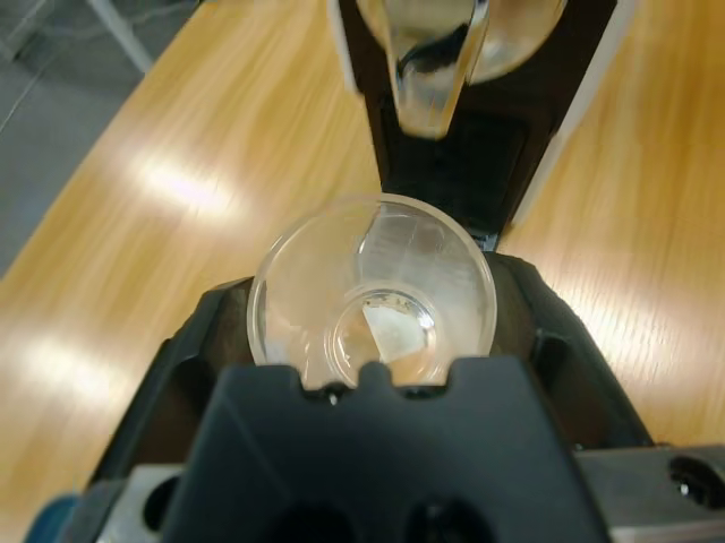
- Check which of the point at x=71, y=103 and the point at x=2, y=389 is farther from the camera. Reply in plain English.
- I think the point at x=71, y=103.
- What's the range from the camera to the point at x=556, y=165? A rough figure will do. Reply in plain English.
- Roughly 10 inches.
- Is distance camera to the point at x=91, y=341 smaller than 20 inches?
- yes
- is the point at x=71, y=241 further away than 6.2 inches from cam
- yes
